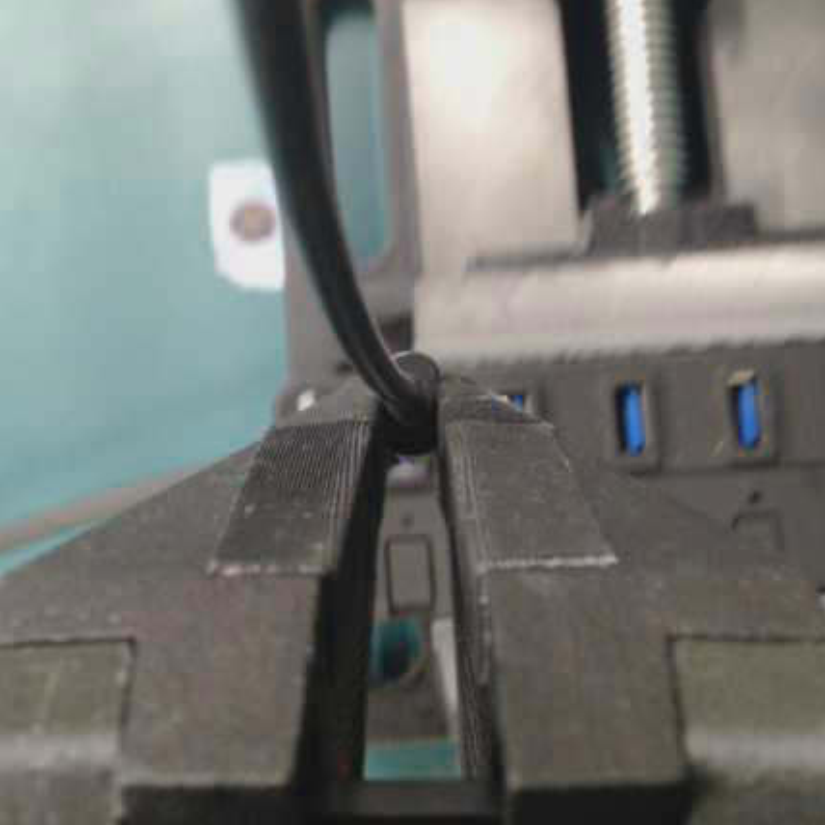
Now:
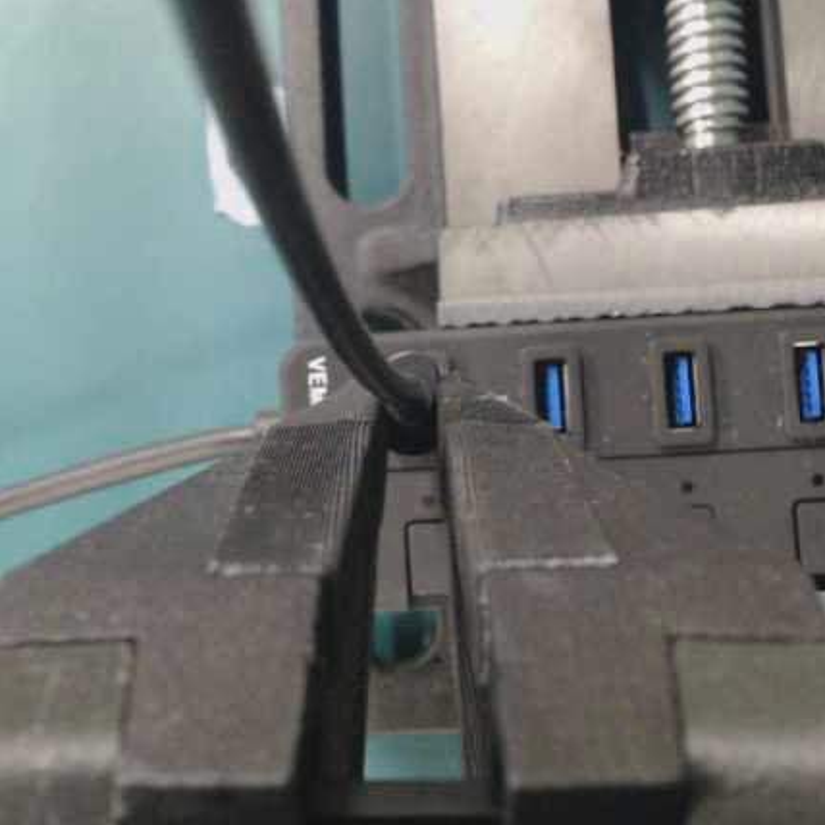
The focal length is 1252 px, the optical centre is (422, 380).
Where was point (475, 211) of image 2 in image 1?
[447, 266]
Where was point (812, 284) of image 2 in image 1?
[745, 325]
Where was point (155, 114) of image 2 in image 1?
[162, 188]
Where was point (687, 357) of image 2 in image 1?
[635, 390]
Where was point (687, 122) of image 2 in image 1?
[635, 188]
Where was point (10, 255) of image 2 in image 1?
[30, 315]
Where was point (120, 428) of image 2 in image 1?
[128, 472]
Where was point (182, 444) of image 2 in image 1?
[186, 475]
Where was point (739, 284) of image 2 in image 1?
[680, 326]
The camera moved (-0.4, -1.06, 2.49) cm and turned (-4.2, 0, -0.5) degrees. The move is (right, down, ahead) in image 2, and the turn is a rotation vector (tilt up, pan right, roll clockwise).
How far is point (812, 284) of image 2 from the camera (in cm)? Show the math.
In image 1: (745, 325)
Lens distortion: small
Corrected for the turn = (745, 325) rotated by (4.2, 0, 0.5) degrees = (748, 235)
Disparity in x = 748 - 812 = -64 px
Pixels from centre = 748 - 422 = 326 px
Depth = (focal length · move right - pixels from centre · move ahead) / disparity = (1252 · (-0.4) - 326 · 2.49) / (-64) = (-500.8 - 811.74) / (-64) = -1312.54 / (-64) = 20.5 cm
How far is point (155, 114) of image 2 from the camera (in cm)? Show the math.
In image 1: (162, 188)
Lens distortion: small
Corrected for the turn = (162, 188) rotated by (4.2, 0, 0.5) degrees = (160, 91)
Disparity in y = 91 - 114 = -23 px
Pixels from centre = 91 - 380 = -289 px
Depth = (focal length · move down - pixels from centre · move ahead) / disparity = (1252 · (-1.06) - (-289) · 2.49) / (-23) = (-1327.12 - (-719.61)) / (-23) = -607.51 / (-23) = 26.4 cm
